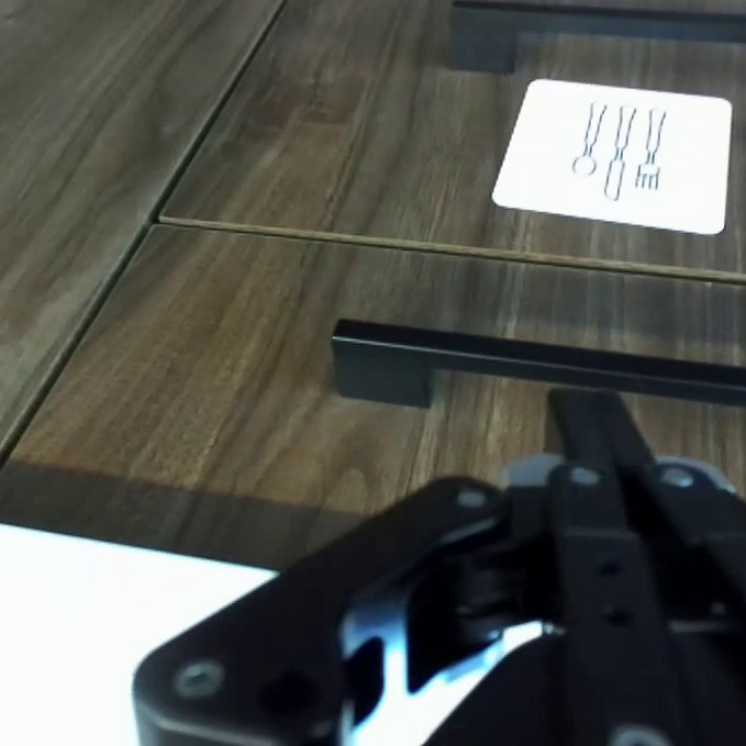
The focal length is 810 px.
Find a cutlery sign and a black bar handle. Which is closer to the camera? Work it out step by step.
Cutlery sign: pixel (618, 158), depth ≈ 38.0 cm
Black bar handle: pixel (716, 378), depth ≈ 25.8 cm
Comparison: 25.8 < 38.0
Closer to the camera: black bar handle
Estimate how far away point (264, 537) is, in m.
0.26
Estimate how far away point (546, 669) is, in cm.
8.7
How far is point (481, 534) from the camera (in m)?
0.12
